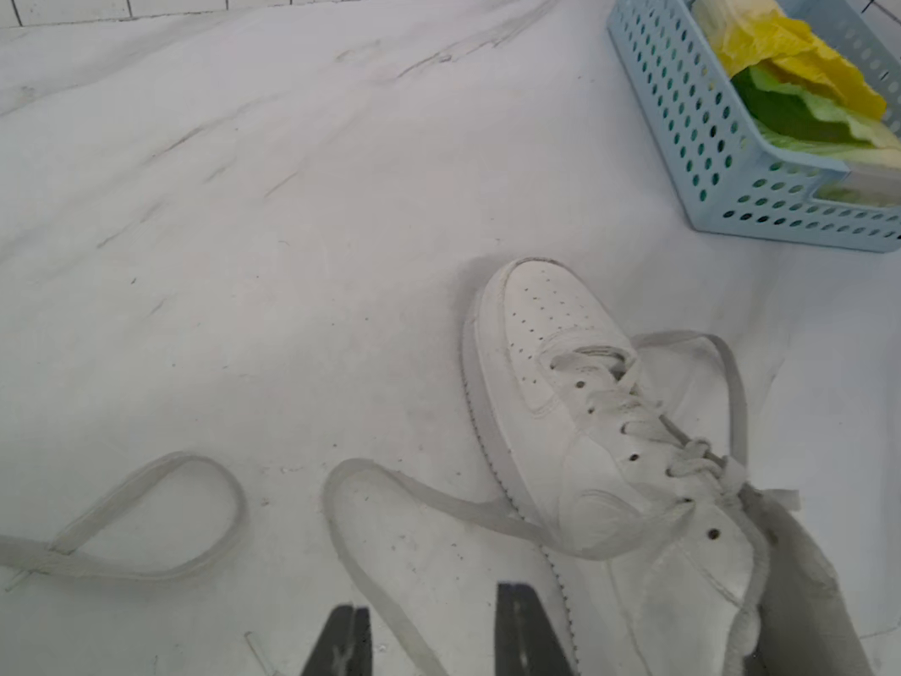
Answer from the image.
Do we move right or left to line up with the pale blue perforated plastic basket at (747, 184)?
Answer: right
Does reaching the shoe at (707, 618) mean moving the hand left or right?
Answer: right
The pale blue perforated plastic basket — how far ahead of the fingertips along the approach axis?
Answer: 30.7 centimeters
How far forward until the jaws are level with the shoe at (707, 618)?
Answer: 5.6 centimeters
